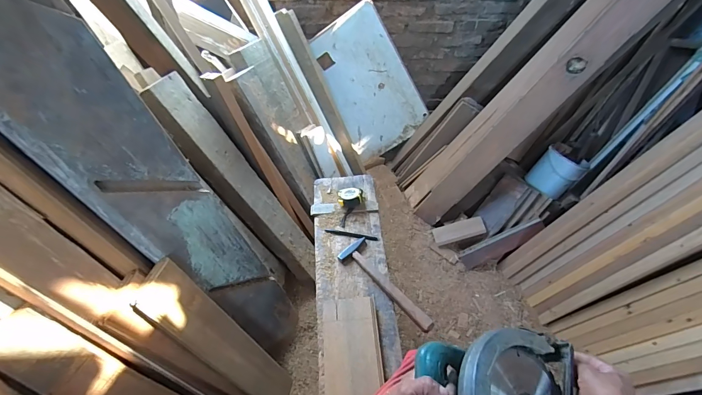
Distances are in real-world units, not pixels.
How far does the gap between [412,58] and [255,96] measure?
2.655 feet

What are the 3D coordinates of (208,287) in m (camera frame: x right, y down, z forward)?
(-0.380, 0.240, 0.882)

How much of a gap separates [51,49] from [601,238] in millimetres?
1512

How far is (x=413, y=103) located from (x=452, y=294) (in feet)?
2.95

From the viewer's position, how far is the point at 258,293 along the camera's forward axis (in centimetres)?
105.1

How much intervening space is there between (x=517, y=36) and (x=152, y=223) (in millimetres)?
1379

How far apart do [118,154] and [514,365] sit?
77.7 centimetres

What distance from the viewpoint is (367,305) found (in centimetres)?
76.1

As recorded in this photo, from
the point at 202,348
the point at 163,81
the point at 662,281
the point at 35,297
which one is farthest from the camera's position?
the point at 662,281

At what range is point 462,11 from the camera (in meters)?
1.41

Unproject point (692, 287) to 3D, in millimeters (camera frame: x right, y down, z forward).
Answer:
(977, 258, 951)

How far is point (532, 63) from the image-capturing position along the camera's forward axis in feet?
4.10

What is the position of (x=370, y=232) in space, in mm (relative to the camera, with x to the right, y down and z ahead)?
(55, 97, 927)

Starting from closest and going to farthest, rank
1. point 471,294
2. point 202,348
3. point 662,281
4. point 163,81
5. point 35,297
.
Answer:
point 35,297 < point 202,348 < point 163,81 < point 662,281 < point 471,294

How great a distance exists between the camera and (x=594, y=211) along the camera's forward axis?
114.8cm

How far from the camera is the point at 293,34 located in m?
1.28

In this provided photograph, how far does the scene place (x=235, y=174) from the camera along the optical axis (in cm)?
104.9

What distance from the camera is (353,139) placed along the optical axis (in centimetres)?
169.2

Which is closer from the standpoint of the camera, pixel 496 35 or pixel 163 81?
pixel 163 81

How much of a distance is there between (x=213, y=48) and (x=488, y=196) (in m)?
1.30

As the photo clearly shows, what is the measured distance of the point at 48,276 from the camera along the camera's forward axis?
582 mm

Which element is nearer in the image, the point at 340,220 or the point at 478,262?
the point at 340,220

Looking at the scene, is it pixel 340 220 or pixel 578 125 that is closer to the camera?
pixel 340 220
